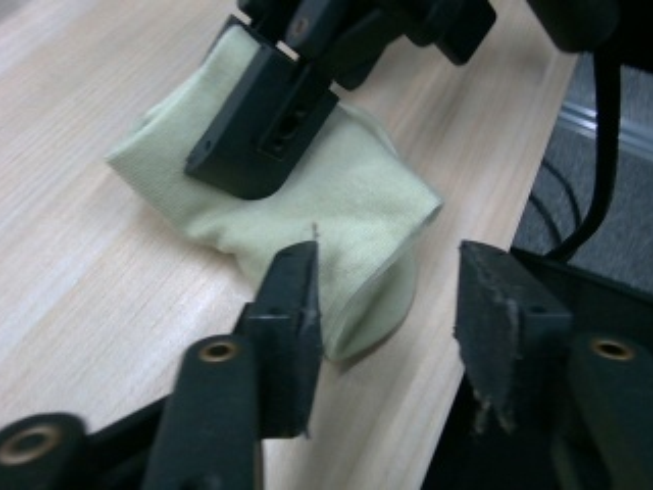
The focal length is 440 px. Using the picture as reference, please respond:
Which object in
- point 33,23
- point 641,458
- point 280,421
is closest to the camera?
point 641,458

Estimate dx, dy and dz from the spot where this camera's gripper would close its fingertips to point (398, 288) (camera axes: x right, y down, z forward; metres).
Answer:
(0.004, 0.005, 0.016)

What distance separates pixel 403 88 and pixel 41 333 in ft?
0.478

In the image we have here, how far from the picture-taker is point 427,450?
113 millimetres

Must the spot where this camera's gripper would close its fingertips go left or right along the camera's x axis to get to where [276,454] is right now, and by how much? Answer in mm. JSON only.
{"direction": "left", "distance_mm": 29}

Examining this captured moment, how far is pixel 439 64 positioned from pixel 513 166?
0.183 ft

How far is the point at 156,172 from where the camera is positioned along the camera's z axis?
0.125 m

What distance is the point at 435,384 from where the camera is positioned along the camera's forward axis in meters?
0.121

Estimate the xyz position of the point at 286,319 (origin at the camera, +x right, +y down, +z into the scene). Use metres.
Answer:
(-0.006, 0.011, 0.069)

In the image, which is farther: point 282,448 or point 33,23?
point 33,23

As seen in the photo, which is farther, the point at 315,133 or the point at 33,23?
the point at 33,23

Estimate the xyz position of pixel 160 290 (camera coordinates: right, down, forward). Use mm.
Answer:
(-48, 13, 132)

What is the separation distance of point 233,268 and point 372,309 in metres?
0.044

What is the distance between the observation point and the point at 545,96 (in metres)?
0.173

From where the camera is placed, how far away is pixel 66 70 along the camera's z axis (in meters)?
0.172

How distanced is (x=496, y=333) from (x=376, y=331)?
0.174 feet

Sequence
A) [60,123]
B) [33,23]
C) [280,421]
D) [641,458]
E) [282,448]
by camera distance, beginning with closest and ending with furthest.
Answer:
[641,458] → [280,421] → [282,448] → [60,123] → [33,23]

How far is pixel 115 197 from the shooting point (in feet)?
0.482

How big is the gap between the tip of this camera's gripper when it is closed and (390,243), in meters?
0.008

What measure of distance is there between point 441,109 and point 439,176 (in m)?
0.032

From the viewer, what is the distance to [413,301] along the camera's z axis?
132 millimetres

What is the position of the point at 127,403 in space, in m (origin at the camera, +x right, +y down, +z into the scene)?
(-0.051, 0.041, 0.118)

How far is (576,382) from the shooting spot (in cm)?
5.9

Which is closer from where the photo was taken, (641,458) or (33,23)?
(641,458)

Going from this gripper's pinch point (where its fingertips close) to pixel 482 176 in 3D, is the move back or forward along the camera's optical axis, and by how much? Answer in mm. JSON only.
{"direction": "forward", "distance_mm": 42}

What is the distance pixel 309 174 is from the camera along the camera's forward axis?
0.423 ft

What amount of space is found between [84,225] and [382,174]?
3.68 inches
